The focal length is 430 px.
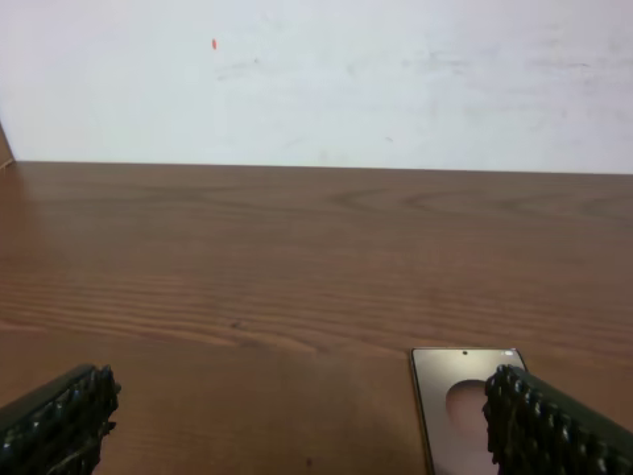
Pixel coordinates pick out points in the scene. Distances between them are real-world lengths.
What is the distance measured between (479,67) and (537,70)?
0.229ft

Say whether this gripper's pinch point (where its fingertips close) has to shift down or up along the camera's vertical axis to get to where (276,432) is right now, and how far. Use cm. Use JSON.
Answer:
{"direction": "down", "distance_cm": 8.7}

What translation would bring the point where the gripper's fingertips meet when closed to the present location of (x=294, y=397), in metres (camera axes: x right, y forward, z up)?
(-0.010, 0.192, -0.074)

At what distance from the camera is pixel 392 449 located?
0.256 m

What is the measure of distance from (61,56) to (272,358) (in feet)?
1.743

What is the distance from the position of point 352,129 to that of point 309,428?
1.387 ft

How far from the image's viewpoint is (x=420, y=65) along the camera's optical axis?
0.542 meters

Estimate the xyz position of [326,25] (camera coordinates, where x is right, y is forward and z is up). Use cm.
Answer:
(1.2, 52.8, 26.1)

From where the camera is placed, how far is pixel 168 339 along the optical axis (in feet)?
1.090

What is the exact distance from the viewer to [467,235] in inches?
18.04

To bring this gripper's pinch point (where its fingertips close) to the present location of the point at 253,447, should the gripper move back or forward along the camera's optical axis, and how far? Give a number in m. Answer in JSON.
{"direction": "forward", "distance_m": 0.161}

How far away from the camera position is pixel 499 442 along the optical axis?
93 millimetres

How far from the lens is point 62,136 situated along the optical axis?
2.079ft

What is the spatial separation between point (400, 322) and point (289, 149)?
1.135 feet

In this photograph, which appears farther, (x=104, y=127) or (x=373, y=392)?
(x=104, y=127)

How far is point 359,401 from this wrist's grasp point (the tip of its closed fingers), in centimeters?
20.6

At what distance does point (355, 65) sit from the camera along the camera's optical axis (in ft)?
1.798

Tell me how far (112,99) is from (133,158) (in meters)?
0.089

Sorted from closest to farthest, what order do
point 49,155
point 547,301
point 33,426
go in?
point 33,426
point 547,301
point 49,155

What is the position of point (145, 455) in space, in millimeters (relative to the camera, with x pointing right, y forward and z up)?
(-102, 251, -131)

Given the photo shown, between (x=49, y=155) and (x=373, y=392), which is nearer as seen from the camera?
(x=373, y=392)

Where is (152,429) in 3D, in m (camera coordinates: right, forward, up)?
(-0.104, 0.266, -0.122)

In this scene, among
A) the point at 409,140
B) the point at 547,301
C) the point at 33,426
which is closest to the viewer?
the point at 33,426

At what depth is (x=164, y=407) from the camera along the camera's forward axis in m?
0.281

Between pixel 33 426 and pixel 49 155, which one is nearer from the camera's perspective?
pixel 33 426

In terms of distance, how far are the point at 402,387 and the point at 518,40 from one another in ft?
1.462

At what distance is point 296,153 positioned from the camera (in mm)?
616
